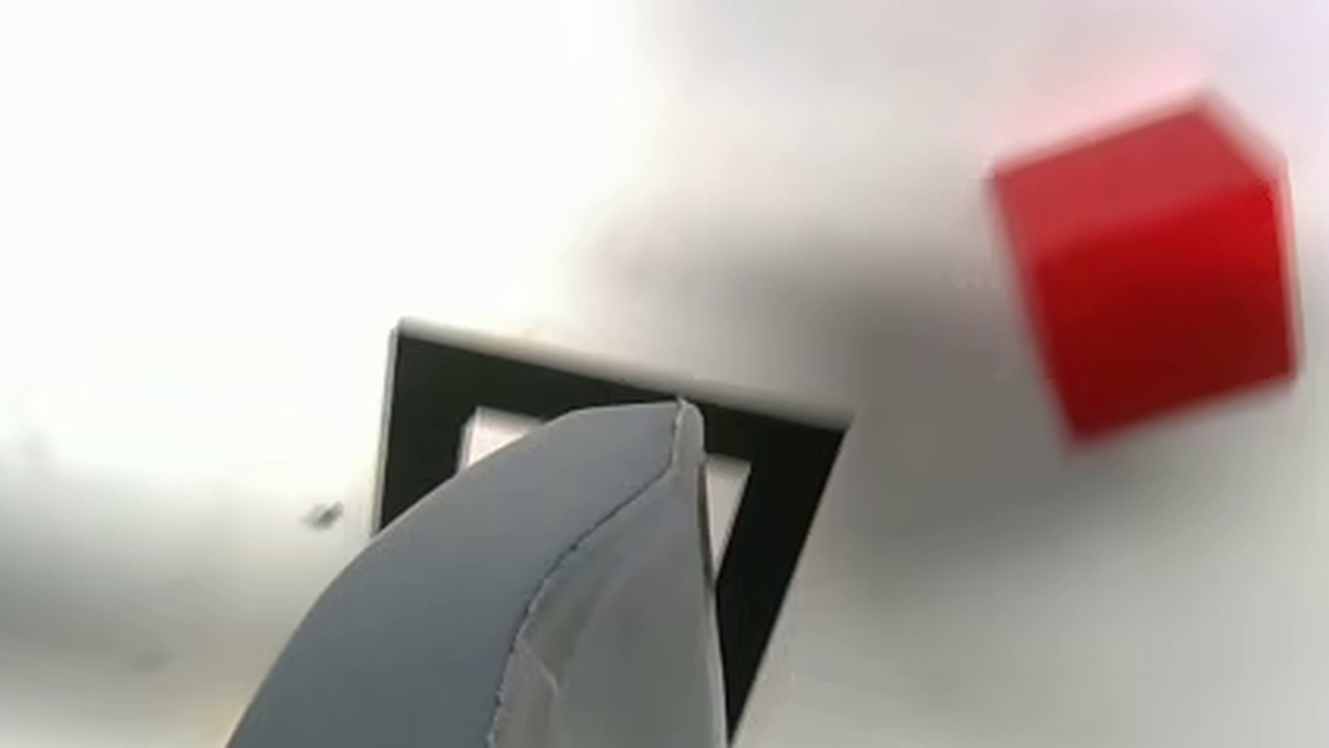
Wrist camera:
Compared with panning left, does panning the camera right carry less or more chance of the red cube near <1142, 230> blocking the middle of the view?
more
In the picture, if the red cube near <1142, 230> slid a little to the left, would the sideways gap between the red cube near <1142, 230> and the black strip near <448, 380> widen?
no
